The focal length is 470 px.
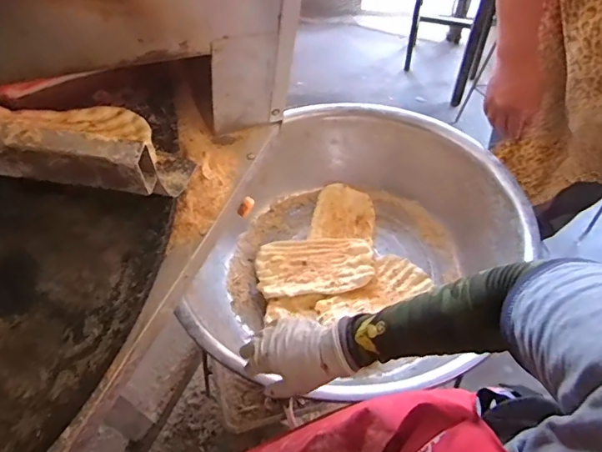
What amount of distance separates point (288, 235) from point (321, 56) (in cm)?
141.6

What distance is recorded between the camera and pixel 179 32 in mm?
593

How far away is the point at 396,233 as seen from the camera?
1058 mm

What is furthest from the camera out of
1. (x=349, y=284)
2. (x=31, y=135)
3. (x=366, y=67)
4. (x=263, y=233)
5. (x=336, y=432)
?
(x=366, y=67)

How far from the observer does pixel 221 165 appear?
73.3cm

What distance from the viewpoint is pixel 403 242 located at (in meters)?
1.05

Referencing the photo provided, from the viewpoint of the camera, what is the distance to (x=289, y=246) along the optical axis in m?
1.05

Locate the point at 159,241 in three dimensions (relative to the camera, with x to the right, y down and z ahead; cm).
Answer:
(-18.3, 2.0, 61.2)

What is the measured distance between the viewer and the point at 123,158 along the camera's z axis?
1.301 ft

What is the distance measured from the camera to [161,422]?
3.848 feet

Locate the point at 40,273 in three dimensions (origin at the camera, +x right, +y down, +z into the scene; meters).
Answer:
(-0.314, 0.057, 0.571)

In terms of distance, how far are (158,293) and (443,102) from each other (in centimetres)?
180.5

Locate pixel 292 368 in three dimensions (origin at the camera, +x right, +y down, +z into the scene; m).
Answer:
(-0.010, 0.159, 0.528)

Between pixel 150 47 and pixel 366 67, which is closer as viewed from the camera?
pixel 150 47

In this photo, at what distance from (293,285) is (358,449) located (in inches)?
18.18

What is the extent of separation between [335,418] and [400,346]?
0.551ft

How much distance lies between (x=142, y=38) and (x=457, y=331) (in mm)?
508

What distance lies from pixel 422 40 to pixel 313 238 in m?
1.72

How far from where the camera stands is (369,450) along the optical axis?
504mm

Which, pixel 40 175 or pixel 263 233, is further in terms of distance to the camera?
pixel 263 233

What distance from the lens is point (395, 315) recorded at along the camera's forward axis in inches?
19.37

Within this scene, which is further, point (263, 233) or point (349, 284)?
point (263, 233)

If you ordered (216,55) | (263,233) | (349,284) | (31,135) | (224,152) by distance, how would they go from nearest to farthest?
(31,135) < (216,55) < (224,152) < (349,284) < (263,233)
